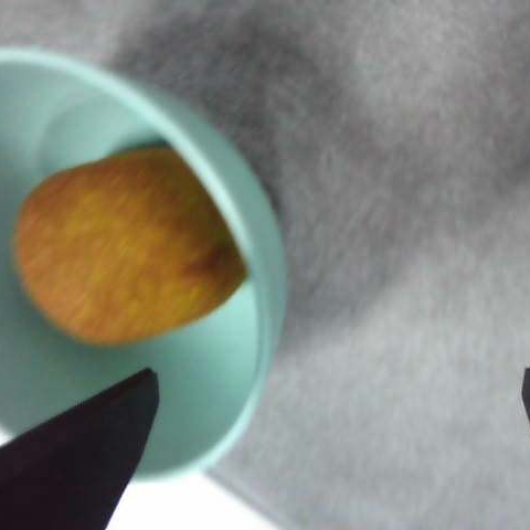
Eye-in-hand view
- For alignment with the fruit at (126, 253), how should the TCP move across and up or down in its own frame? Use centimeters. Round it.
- To line the gripper up with the fruit at (126, 253) in its own frame, it should move 6 cm left and 3 cm up.
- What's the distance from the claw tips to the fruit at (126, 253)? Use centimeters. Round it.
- The fingertips are 7 cm from the fruit at (126, 253).
